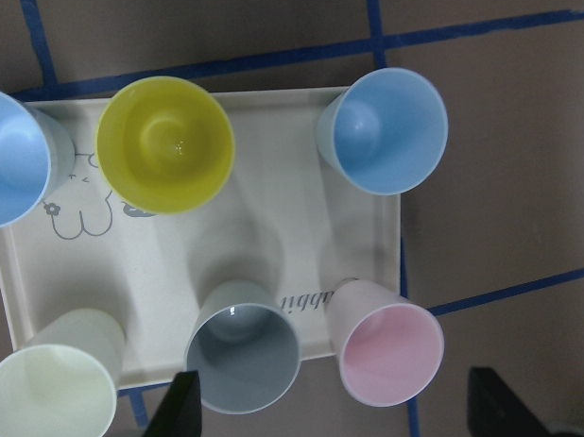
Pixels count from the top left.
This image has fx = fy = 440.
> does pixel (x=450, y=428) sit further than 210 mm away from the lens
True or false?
true
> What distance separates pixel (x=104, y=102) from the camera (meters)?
0.308 m
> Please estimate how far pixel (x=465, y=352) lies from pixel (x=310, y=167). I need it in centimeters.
23.8 cm
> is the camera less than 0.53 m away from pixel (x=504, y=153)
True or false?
true
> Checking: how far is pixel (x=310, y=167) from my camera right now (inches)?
13.7 in
